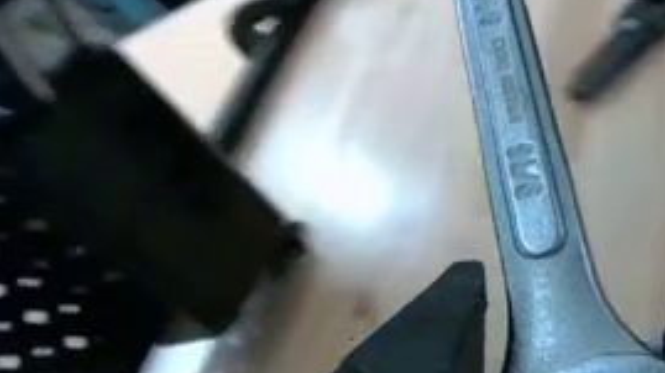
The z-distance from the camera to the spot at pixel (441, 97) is 0.495 m.
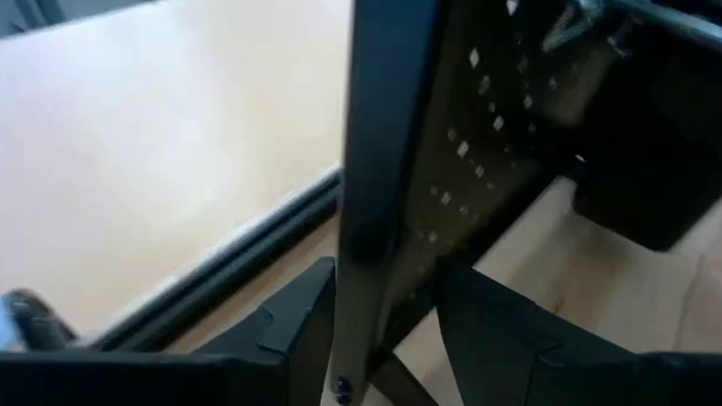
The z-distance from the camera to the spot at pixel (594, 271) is 0.269 m.
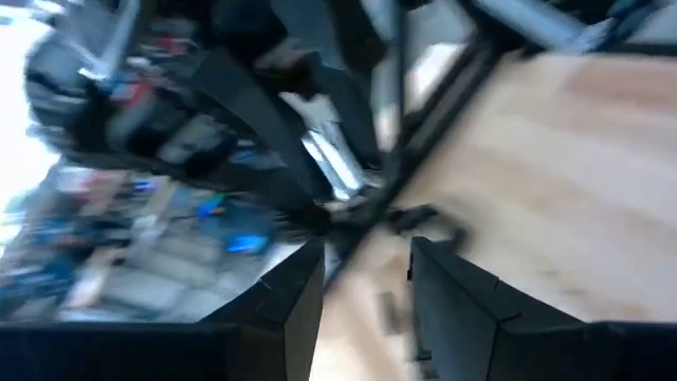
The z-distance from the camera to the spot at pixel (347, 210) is 0.531 m.
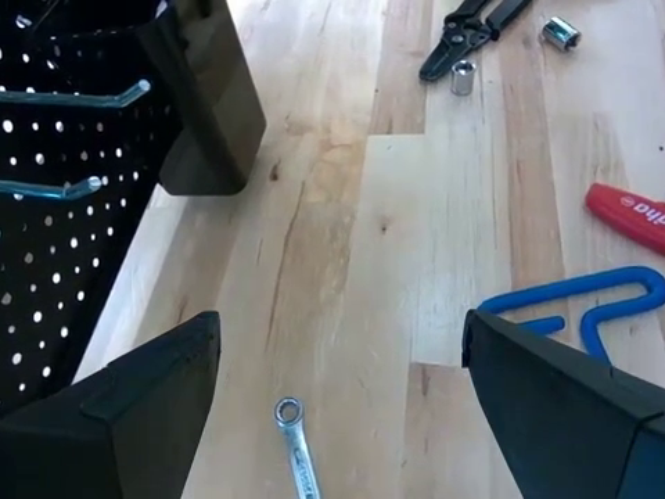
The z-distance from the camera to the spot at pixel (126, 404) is 0.060 m.
